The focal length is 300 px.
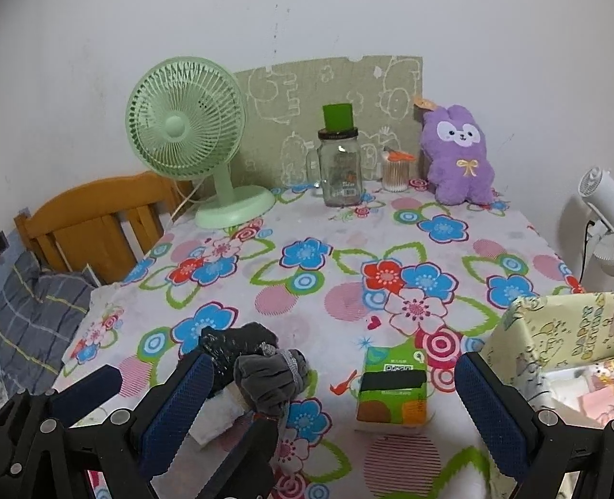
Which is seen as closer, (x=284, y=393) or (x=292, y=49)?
(x=284, y=393)

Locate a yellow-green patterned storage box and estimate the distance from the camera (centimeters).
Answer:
(575, 326), 14.7 centimeters

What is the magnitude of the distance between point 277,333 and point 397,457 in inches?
6.78

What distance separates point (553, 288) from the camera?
0.901 feet

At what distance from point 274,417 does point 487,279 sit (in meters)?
0.29

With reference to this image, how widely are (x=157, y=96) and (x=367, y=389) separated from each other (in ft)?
1.56

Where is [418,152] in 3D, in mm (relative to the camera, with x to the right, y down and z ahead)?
(241, -217, 595)

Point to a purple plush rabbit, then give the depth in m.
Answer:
[460, 158], 0.466 m

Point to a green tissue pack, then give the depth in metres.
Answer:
[393,388], 0.198 metres

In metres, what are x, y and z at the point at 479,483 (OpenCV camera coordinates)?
(0.119, 0.165, 0.133)

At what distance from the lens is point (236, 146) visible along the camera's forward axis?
0.45m

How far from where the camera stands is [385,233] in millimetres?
435

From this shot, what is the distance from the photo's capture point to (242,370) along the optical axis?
20.6 centimetres

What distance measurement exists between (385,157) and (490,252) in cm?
28.4

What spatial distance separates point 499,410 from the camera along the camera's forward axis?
6.4cm

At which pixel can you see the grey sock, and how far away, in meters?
(268,383), 0.206 meters

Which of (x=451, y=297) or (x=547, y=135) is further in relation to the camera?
(x=547, y=135)

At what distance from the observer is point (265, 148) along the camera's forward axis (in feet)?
2.09

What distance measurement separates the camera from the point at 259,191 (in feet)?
2.00

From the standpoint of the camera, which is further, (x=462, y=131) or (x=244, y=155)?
(x=244, y=155)

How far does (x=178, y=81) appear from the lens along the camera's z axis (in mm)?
364
